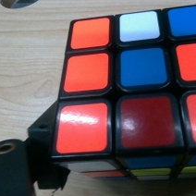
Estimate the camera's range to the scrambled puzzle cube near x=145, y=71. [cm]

5.8 cm

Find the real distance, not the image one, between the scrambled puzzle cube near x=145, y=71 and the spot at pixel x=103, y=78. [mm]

13 mm

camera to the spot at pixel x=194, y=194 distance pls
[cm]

8.9 cm

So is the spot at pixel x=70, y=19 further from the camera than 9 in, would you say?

No

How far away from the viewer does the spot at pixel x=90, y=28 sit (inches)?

2.8 in

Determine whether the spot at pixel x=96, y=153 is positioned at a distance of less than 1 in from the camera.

No

